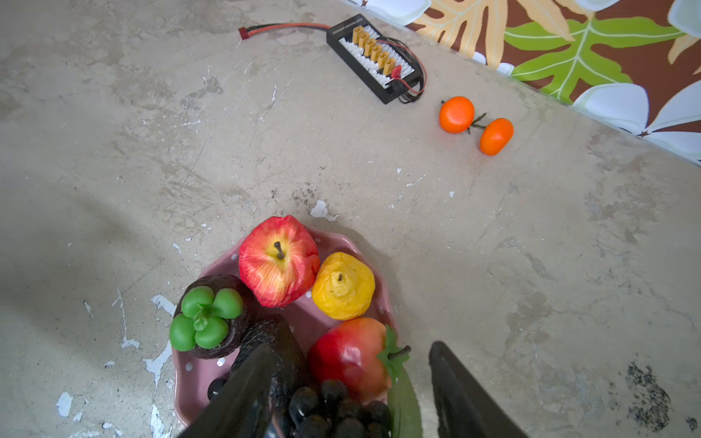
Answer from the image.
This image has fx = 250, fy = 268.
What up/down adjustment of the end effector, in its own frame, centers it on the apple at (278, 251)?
Down 2.0 cm.
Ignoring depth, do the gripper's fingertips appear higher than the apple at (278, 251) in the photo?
No.
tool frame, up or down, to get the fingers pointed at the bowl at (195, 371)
Down.
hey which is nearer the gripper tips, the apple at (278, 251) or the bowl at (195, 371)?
The apple.
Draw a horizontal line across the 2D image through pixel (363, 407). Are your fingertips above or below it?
Above.
